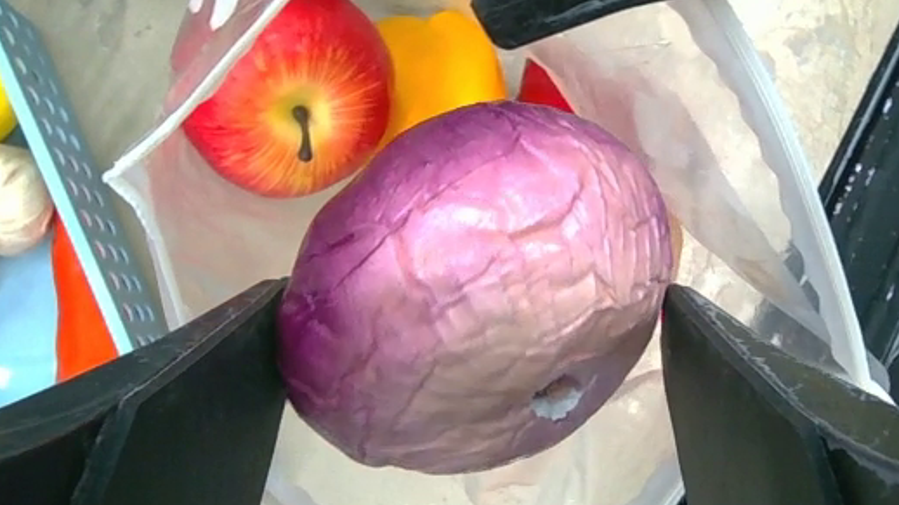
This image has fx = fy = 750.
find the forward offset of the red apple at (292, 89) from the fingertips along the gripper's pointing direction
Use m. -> around 0.10m
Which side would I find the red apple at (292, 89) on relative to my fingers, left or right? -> left
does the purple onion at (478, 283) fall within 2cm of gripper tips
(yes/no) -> no
